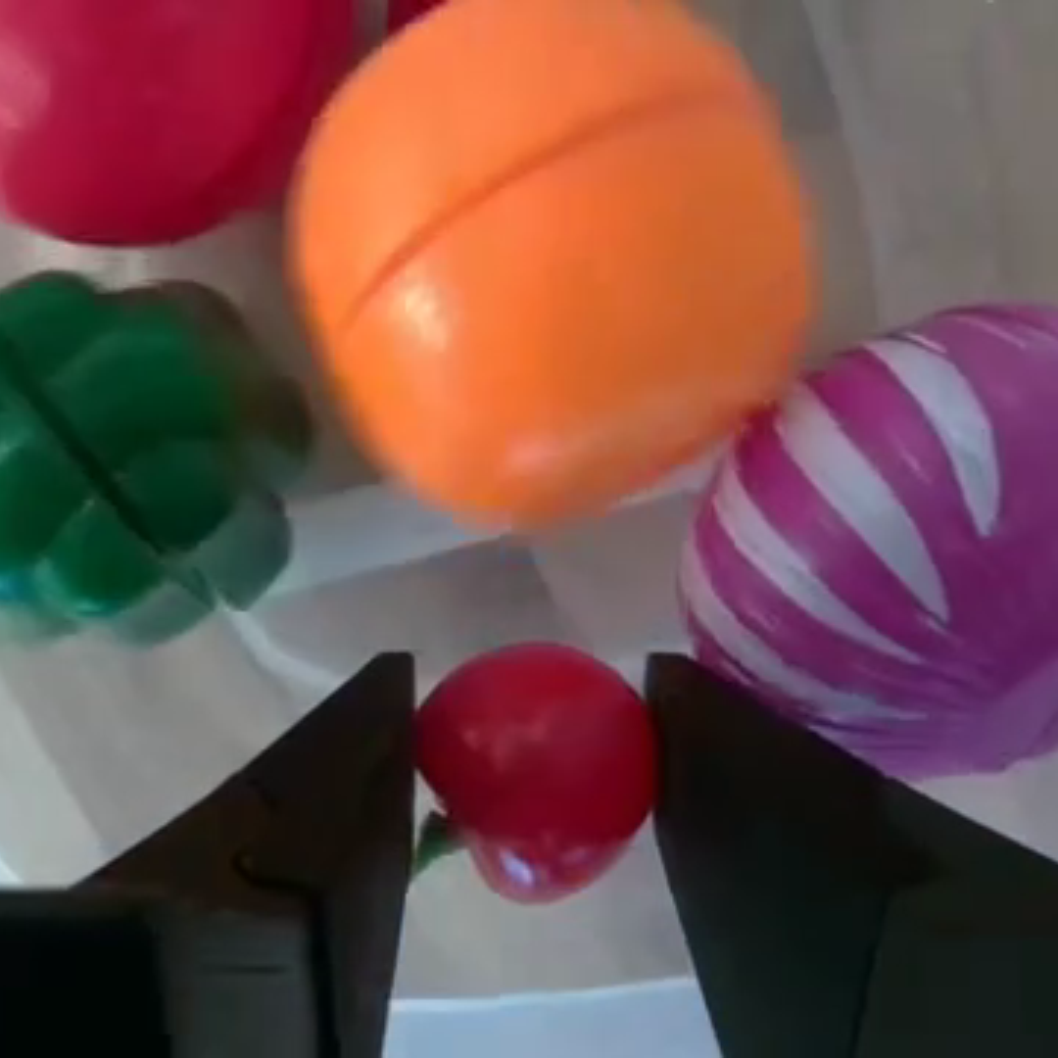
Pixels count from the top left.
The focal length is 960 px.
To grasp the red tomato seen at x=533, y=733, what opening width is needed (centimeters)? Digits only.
2.2
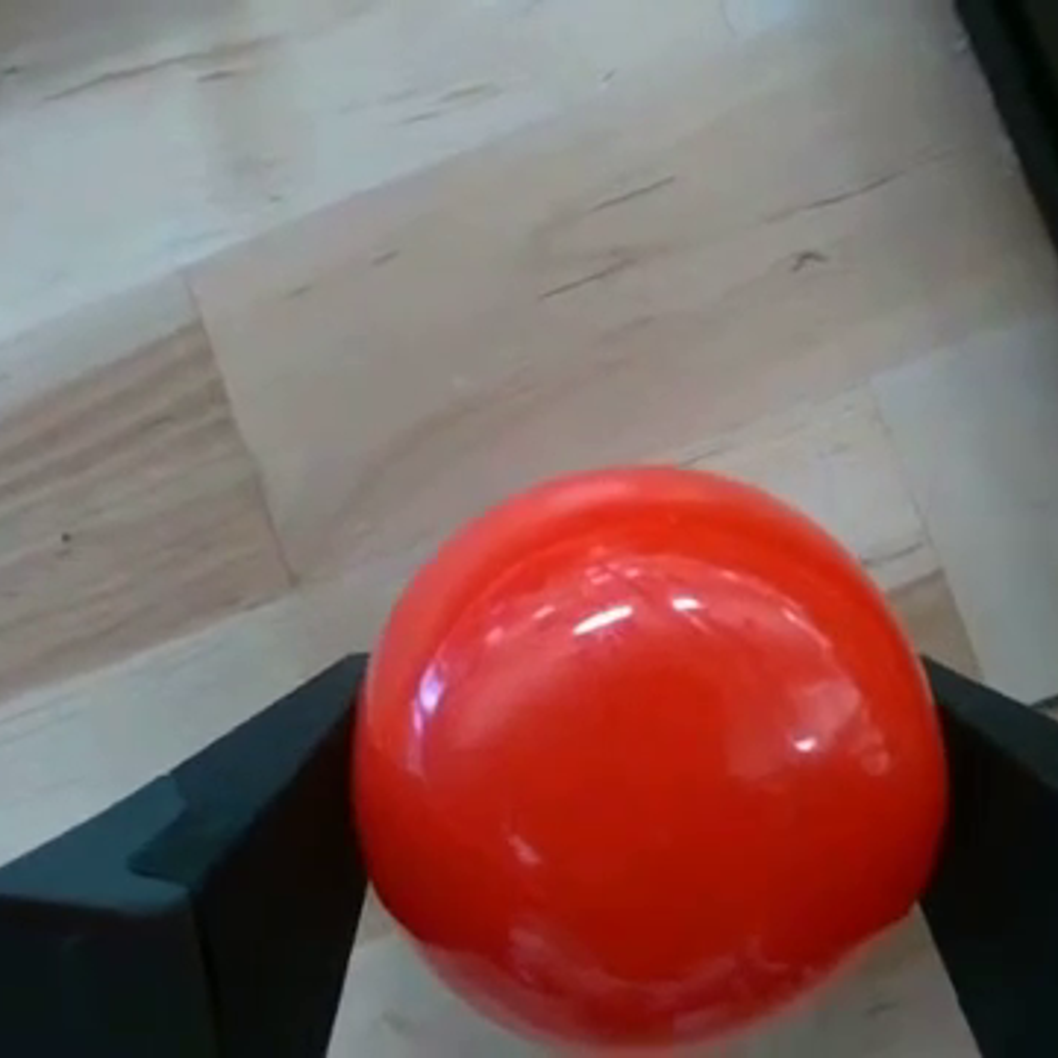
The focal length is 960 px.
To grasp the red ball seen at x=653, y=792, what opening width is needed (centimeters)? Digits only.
5.0
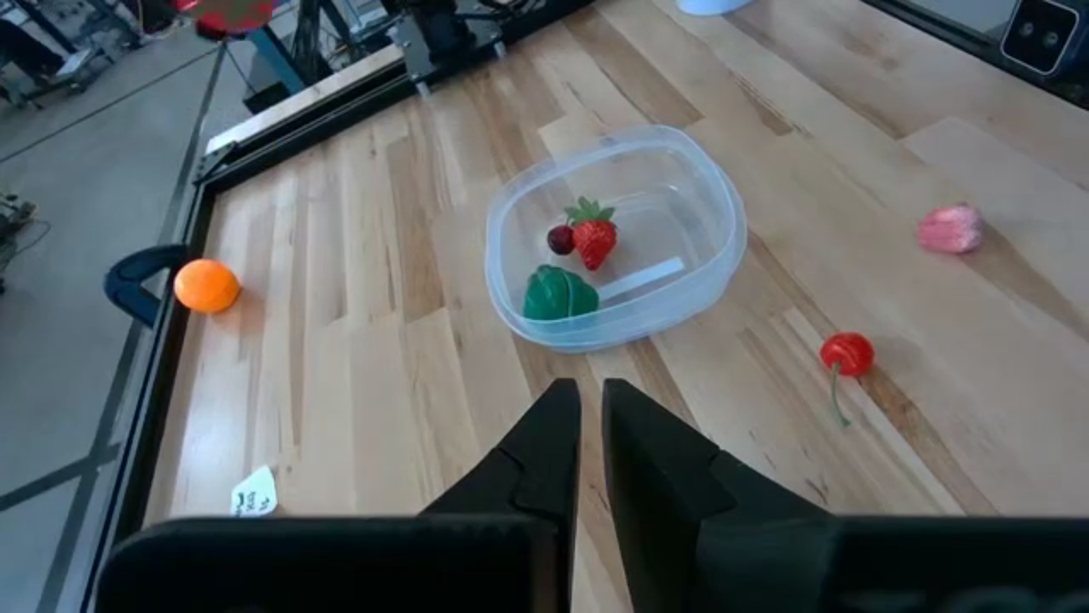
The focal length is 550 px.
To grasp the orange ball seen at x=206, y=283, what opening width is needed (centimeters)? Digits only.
5.3
